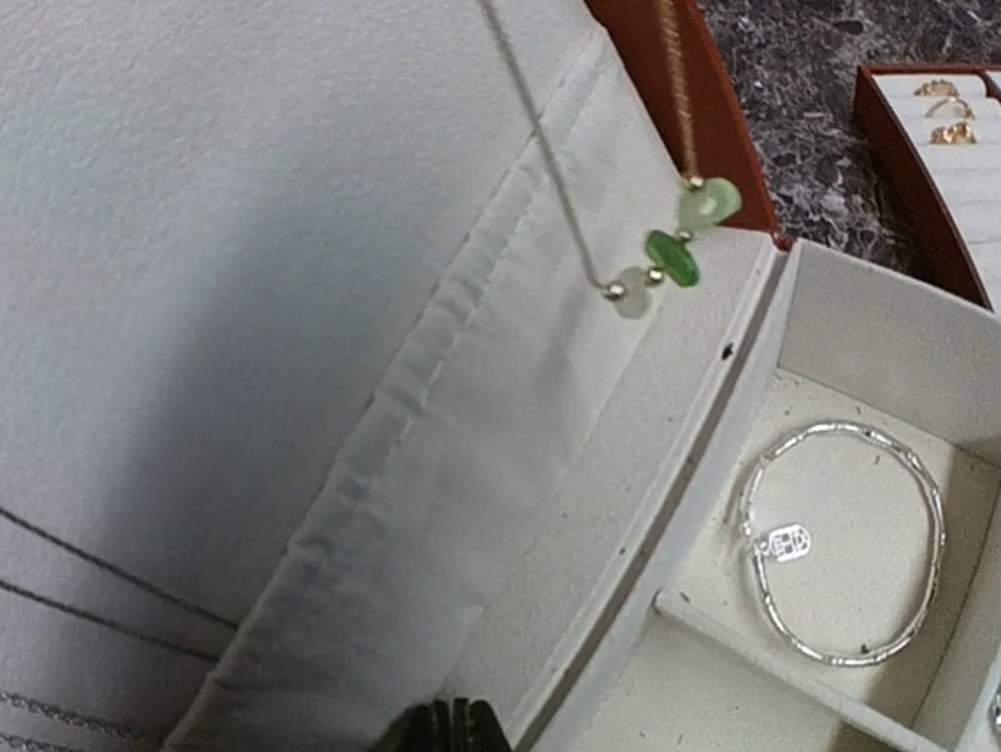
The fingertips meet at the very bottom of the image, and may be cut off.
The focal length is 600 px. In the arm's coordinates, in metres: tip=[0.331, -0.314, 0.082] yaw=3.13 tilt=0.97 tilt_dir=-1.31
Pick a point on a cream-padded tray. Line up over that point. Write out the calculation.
Cream-padded tray: pixel (692, 721)
Where the gripper would land: (452, 726)
Gap right in the image ≈ 0.040 m
Gap up in the image ≈ -0.005 m
Image right, in the arm's axes = (cos(yaw), sin(yaw)) = (cos(3.13), sin(3.13)) = (-1.000, 0.012)
Image up, in the arm's axes = (-sin(yaw), cos(yaw)) = (-0.012, -1.000)
Move = gap right · image right + gap up · image up = 0.040 · (-1.000, 0.012) + (-0.005) · (-0.012, -1.000) = (-0.040, 0.005) m
Goal = tip + move = (0.331, -0.314) + (-0.040, 0.005) = (0.291, -0.309) m
Length of the move = √((-0.040)² + 0.005²) = 0.040 m
Already lined up (within 0.02 m)? 0.040 ≥ 0.02, so no
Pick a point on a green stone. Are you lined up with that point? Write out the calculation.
Green stone: pixel (712, 202)
Where the gripper would land: (452, 726)
Gap right in the image ≈ 0.062 m
Gap up in the image ≈ 0.093 m
Image right, in the arm's axes = (cos(yaw), sin(yaw)) = (cos(3.13), sin(3.13)) = (-1.000, 0.012)
Image up, in the arm's axes = (-sin(yaw), cos(yaw)) = (-0.012, -1.000)
Move = gap right · image right + gap up · image up = 0.062 · (-1.000, 0.012) + 0.093 · (-0.012, -1.000) = (-0.063, -0.092) m
Goal = tip + move = (0.331, -0.314) + (-0.063, -0.092) = (0.268, -0.406) m
Length of the move = √((-0.063)² + (-0.092)²) = 0.112 m
Lined up (within 0.02 m)? 0.112 ≥ 0.02, so no
